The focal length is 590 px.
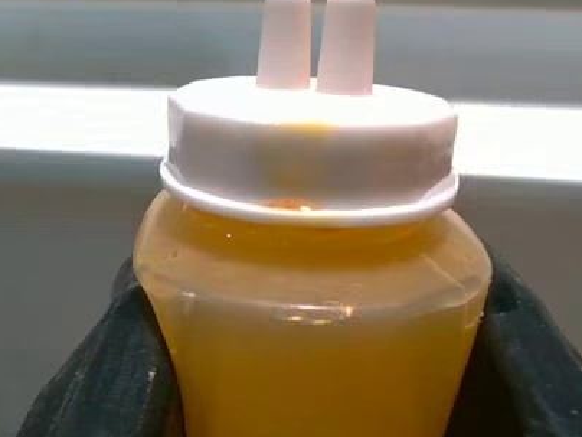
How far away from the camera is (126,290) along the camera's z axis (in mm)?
67

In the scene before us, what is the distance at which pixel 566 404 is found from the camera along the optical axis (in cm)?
5.9

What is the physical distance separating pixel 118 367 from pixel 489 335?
4.1 centimetres

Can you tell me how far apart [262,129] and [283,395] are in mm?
28

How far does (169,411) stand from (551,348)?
42mm

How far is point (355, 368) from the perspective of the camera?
60 millimetres

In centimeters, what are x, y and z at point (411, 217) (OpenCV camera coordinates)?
(1.3, 0.0, 6.2)

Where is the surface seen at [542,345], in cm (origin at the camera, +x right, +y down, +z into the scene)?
(2.7, 1.4, 6.4)

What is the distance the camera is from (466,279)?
67 millimetres

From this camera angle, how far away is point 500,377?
0.063 meters

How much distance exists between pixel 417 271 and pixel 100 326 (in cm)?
3.6

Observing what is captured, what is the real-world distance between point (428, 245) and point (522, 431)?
0.021 metres

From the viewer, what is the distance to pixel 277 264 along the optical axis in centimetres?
6.1

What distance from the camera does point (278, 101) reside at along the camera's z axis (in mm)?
64

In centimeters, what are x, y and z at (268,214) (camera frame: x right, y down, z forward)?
(-0.2, 0.0, 6.0)

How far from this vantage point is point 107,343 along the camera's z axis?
2.46 inches

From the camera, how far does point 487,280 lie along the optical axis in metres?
0.069
